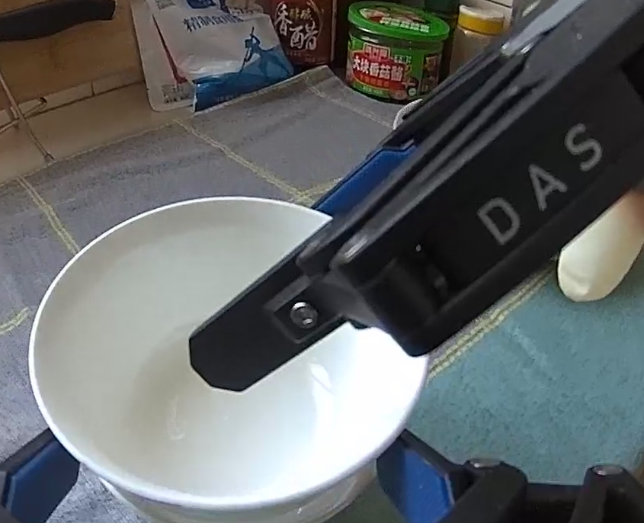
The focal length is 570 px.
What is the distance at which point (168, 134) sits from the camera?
0.46m

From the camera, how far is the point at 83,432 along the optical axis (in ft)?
0.43

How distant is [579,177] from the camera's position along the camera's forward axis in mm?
71

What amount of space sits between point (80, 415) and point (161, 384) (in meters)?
0.04

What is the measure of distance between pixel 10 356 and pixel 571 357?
0.30 metres

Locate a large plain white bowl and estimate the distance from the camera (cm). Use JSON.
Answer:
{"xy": [148, 357], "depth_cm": 17.3}

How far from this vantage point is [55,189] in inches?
15.04

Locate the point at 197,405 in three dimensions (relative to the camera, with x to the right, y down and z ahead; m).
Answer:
(-0.040, 0.046, 0.177)

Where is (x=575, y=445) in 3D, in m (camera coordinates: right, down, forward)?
(0.126, 0.085, 0.248)

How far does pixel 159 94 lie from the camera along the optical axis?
20.13 inches

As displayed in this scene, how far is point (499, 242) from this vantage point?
7.5cm

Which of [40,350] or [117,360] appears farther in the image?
[117,360]

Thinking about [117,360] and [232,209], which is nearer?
[117,360]

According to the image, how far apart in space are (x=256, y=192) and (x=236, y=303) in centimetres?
28.9

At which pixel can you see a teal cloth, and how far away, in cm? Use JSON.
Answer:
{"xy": [580, 365], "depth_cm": 28.9}

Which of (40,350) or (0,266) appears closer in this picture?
(40,350)

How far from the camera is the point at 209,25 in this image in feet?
1.63

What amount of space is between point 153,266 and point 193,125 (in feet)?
1.06

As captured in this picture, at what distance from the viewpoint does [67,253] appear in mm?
326
